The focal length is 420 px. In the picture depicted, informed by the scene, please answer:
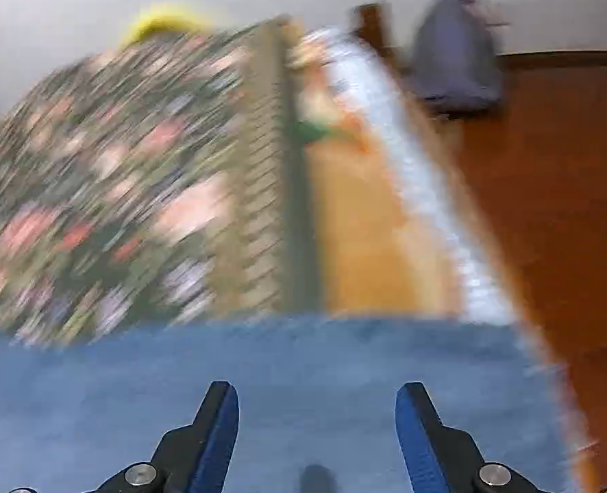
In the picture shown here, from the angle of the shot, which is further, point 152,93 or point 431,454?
point 152,93

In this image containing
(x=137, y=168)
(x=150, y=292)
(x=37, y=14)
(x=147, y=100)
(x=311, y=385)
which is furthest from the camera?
(x=37, y=14)

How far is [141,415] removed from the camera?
0.193 metres

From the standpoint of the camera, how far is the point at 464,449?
0.079 metres

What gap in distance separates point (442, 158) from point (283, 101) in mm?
255

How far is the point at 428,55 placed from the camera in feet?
4.361

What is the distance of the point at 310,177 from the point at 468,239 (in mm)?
182

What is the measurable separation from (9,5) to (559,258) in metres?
2.010

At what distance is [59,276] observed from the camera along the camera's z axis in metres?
0.331

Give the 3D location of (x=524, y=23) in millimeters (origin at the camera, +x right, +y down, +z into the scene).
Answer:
(891, -951, 1404)

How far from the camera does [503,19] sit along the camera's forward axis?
139.6 centimetres

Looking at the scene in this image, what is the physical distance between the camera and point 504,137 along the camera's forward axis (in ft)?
3.961

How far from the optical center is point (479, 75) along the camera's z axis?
1.229 meters

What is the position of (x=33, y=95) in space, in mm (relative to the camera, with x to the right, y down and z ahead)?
(-562, -332, 718)

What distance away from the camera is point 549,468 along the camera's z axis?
147 millimetres

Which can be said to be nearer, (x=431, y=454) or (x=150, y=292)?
(x=431, y=454)

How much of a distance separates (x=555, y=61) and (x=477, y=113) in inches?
25.41

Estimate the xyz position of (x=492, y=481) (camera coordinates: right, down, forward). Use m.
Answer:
(0.036, 0.044, 0.065)

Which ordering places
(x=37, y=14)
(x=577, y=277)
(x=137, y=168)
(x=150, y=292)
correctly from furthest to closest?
1. (x=37, y=14)
2. (x=577, y=277)
3. (x=137, y=168)
4. (x=150, y=292)

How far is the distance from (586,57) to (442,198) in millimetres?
1744

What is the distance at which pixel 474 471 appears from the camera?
71 mm

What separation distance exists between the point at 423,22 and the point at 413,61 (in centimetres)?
17.8

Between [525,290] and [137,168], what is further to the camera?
[525,290]
